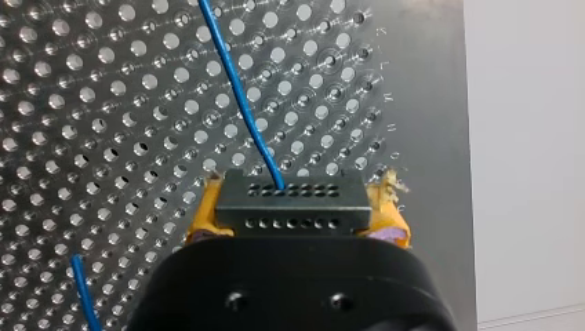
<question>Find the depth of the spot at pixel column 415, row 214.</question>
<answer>29.5 centimeters.</answer>
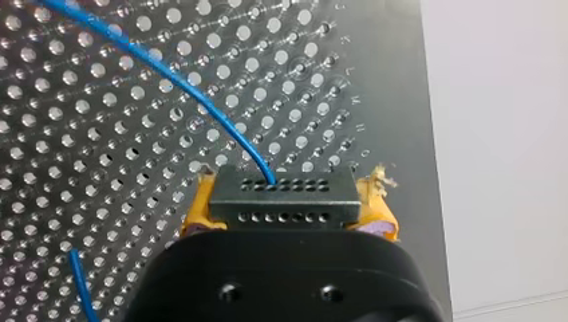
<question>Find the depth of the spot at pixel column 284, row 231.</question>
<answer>8.8 centimeters.</answer>
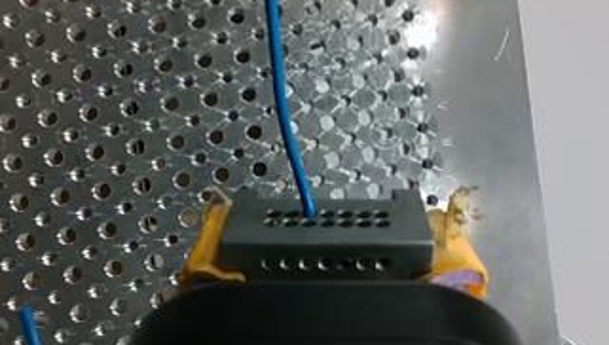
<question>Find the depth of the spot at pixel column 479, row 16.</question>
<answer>31.0 centimeters.</answer>
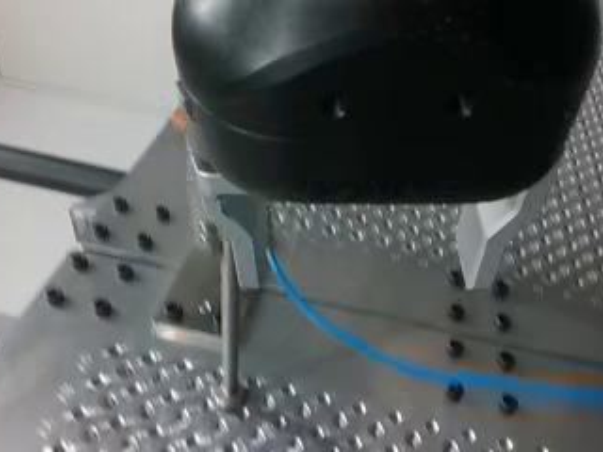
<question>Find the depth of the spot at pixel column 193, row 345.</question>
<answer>33.5 centimeters.</answer>
